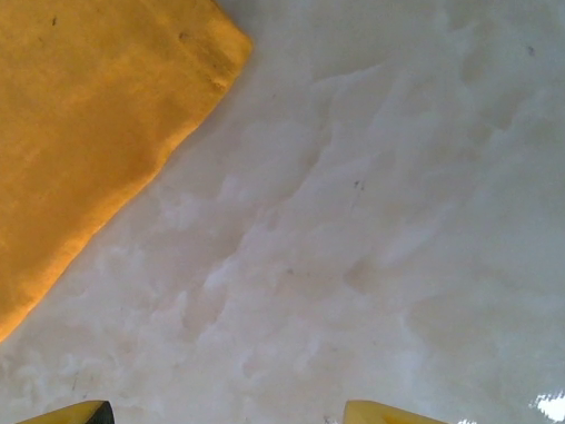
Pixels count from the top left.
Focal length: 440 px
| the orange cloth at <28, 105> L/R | left |
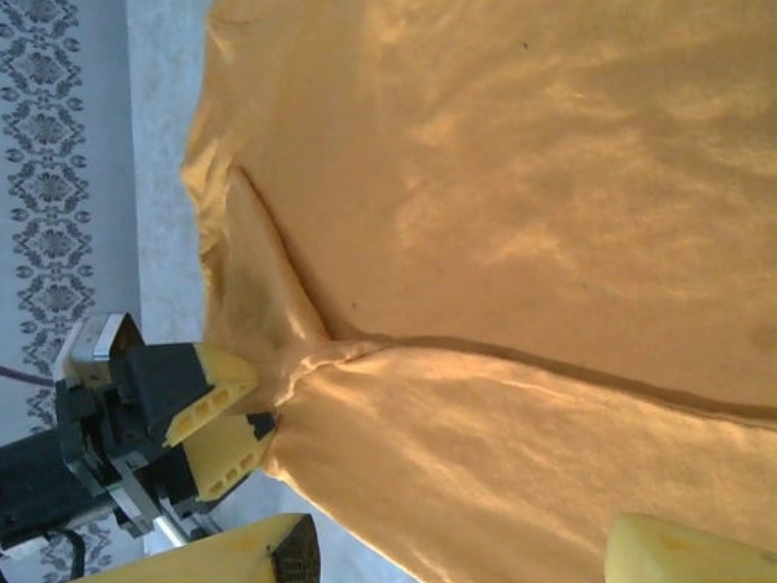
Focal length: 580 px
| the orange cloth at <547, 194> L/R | right |
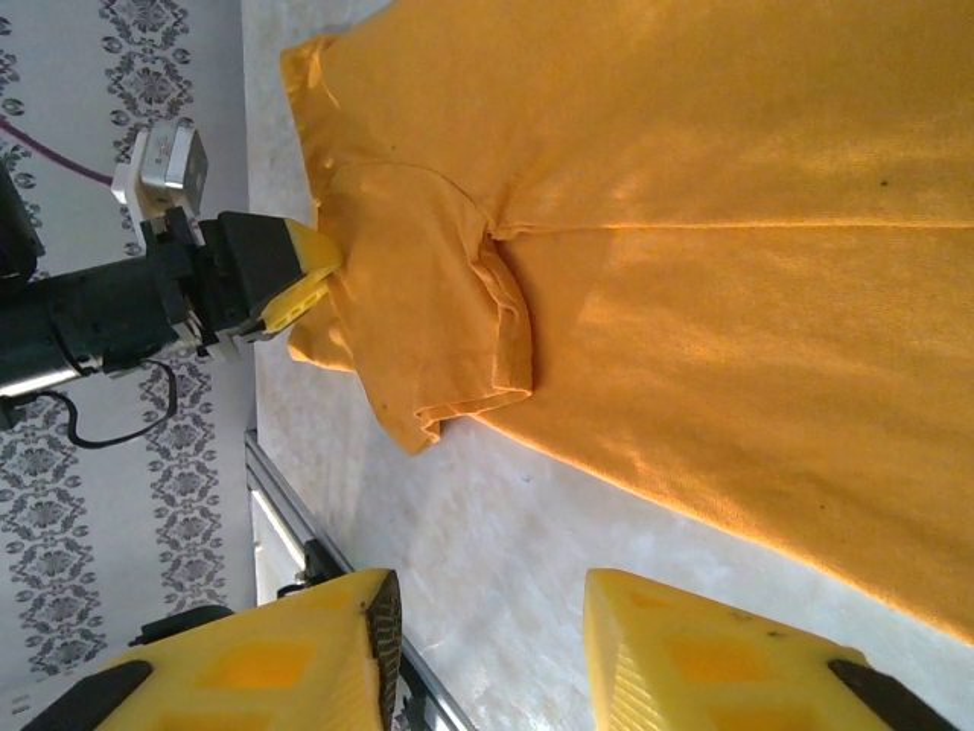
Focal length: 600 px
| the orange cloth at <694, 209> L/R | right |
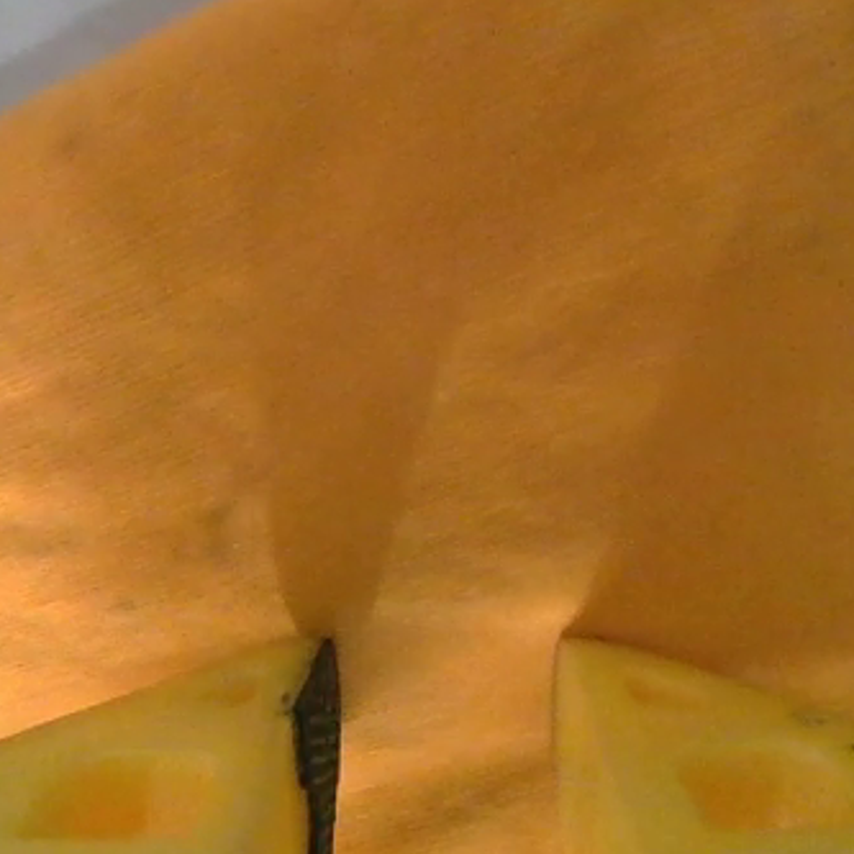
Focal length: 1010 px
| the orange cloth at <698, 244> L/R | right |
